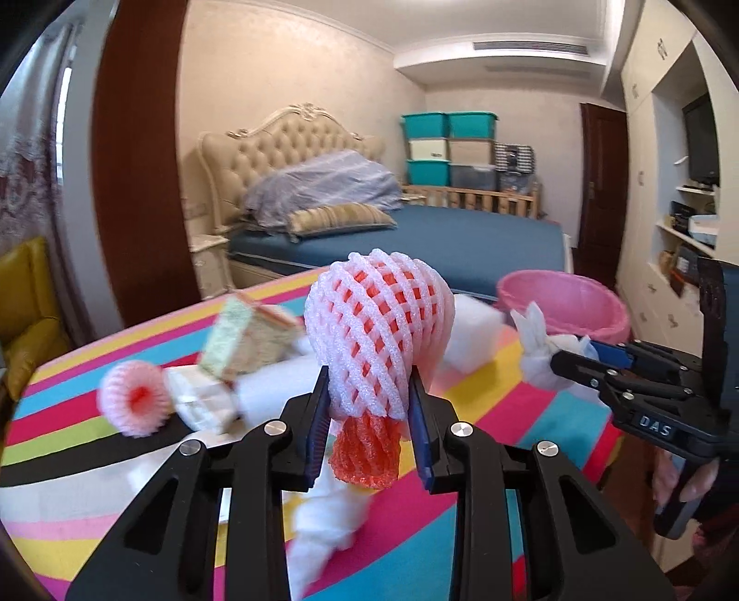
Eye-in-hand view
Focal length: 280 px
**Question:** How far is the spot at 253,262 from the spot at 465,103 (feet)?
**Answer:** 12.3 ft

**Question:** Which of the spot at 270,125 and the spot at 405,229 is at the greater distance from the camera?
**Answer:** the spot at 270,125

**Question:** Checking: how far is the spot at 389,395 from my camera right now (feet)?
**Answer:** 0.3 ft

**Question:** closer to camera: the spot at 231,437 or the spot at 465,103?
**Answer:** the spot at 231,437

